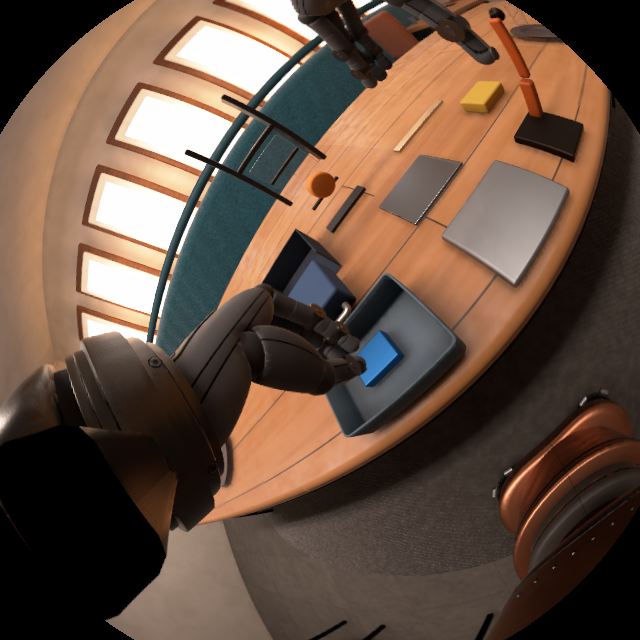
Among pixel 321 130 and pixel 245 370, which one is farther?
pixel 321 130

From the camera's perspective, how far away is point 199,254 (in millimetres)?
1573

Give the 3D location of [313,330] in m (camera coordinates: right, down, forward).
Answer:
(-0.004, 0.007, 0.149)

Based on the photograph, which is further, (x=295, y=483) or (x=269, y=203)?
(x=269, y=203)

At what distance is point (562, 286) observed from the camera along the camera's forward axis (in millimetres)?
508

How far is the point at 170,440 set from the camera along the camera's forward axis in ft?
0.110

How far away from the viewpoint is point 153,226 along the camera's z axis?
165.8 centimetres

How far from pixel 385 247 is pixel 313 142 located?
1588 millimetres

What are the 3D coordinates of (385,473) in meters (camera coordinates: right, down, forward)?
(0.333, 0.779, 0.912)

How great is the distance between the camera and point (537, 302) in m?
0.152

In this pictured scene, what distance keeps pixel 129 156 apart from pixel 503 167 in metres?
2.762

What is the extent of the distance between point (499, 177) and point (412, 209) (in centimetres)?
14.4

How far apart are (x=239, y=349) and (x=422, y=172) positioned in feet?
1.266

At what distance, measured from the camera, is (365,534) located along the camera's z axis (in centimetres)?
82.2

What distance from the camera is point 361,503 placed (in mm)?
932

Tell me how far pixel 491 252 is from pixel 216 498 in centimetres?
102.9

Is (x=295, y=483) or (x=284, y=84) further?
(x=284, y=84)

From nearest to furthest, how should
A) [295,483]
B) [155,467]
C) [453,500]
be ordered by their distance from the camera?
[155,467]
[295,483]
[453,500]

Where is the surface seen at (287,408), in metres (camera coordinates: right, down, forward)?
(-0.062, 0.170, 0.402)

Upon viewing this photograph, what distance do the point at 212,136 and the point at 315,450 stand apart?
2349 mm

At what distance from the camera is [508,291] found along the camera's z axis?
0.172 metres

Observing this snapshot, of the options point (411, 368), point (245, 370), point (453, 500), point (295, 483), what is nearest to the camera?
point (245, 370)

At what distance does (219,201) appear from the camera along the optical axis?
1377mm
